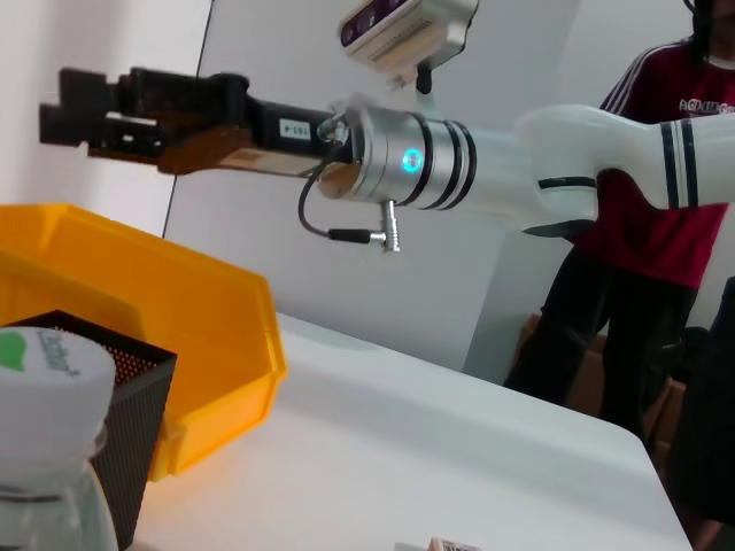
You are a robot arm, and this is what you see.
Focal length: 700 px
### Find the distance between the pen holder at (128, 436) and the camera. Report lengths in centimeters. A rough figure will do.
Approximately 32 cm.

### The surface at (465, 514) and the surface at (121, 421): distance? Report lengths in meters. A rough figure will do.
It's about 0.28 m.

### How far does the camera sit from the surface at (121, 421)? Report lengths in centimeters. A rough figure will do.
31 cm from the camera.

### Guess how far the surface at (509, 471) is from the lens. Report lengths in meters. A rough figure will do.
Roughly 0.58 m from the viewpoint.

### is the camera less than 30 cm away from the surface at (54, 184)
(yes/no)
no

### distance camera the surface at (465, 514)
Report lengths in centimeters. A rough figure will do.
Approximately 49 cm.

